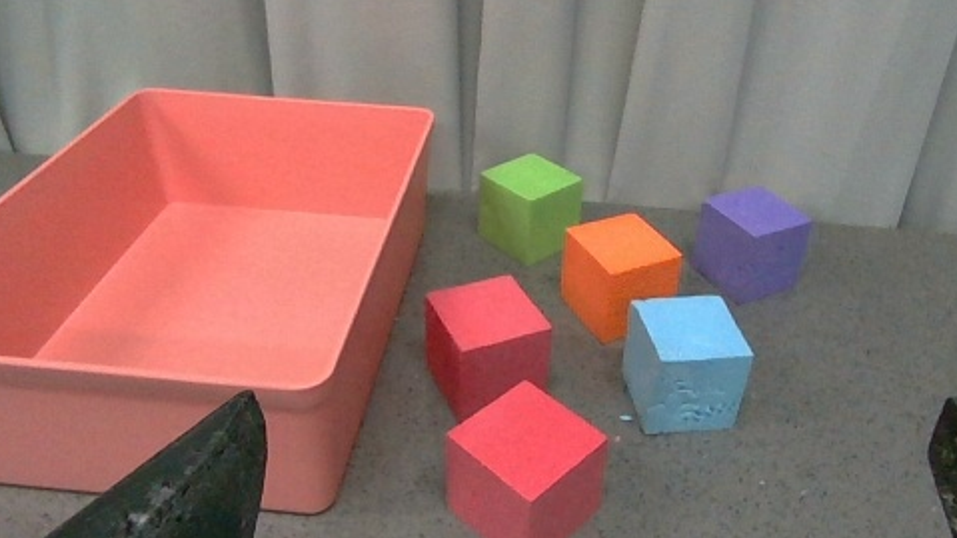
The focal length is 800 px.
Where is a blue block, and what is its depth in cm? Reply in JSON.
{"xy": [686, 361], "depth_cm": 45.8}
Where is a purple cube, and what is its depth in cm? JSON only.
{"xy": [752, 237], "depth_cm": 57.7}
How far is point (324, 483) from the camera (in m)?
0.408
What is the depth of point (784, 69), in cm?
64.9
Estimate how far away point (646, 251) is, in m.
0.552
